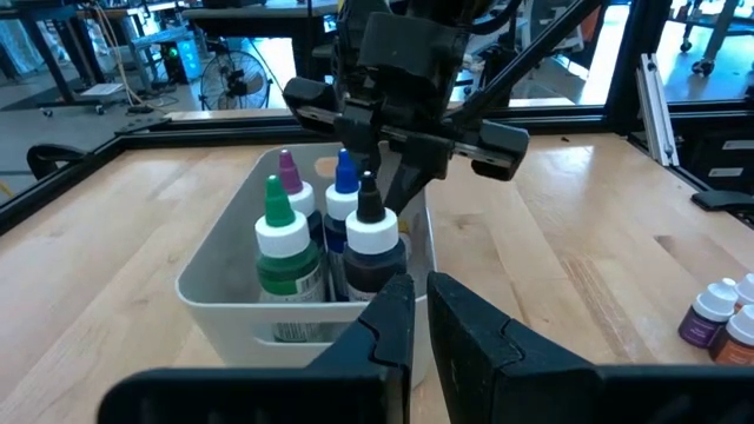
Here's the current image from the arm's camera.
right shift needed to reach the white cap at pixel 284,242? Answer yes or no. No.
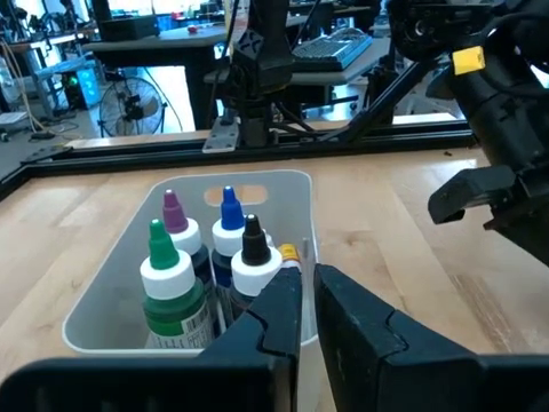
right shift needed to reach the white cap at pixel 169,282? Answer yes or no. No.
